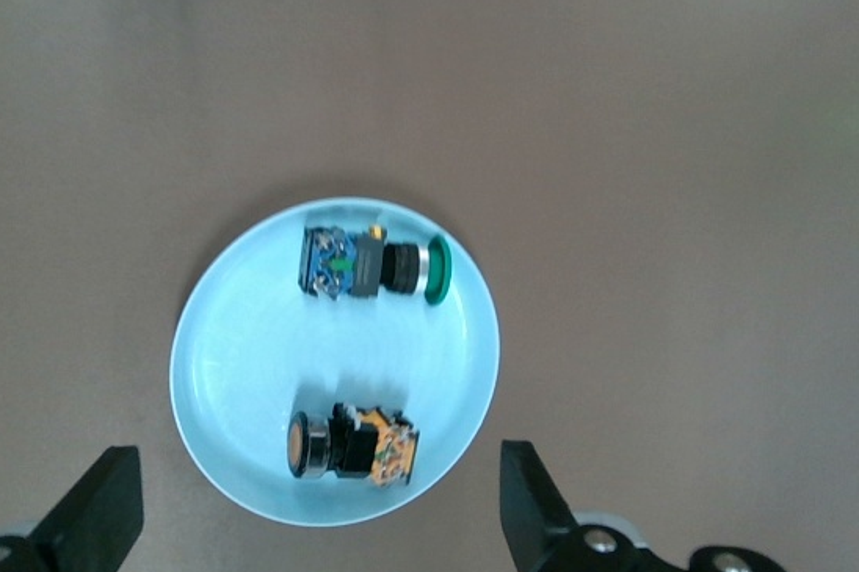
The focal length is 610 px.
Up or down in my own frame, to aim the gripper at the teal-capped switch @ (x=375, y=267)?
Move the gripper up.
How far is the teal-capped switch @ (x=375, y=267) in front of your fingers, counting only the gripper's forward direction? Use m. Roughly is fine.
0.16 m from the fingertips.
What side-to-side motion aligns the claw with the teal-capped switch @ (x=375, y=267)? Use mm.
My estimate is 17 mm right.
